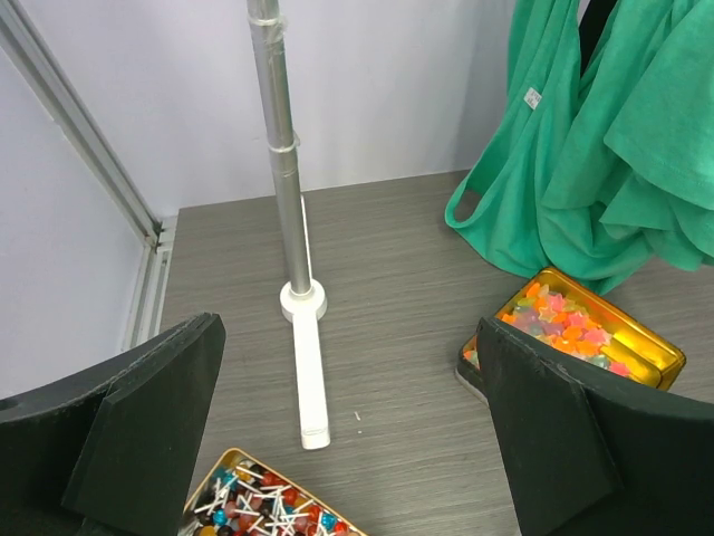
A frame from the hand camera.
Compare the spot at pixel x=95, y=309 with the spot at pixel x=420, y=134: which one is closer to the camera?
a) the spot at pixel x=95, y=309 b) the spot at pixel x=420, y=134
a
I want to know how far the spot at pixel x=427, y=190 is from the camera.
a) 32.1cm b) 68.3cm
b
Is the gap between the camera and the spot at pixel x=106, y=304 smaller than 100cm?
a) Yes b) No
a
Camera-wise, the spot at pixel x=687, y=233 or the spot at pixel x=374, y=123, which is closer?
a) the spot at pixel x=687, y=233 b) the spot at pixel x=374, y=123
a
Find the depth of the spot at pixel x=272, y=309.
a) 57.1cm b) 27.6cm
a
